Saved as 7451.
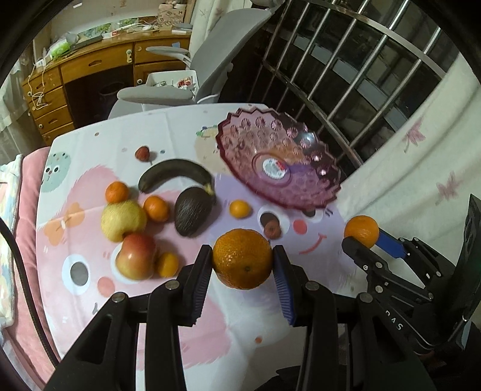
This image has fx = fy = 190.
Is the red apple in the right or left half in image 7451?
Left
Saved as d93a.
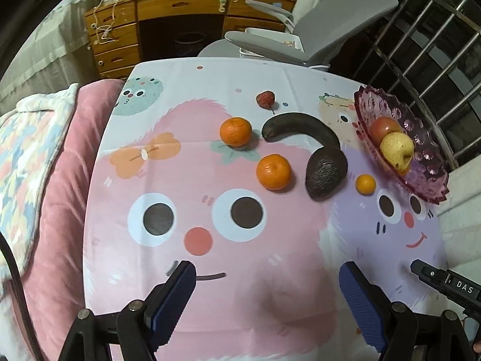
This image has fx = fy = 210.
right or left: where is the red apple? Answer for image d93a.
Right
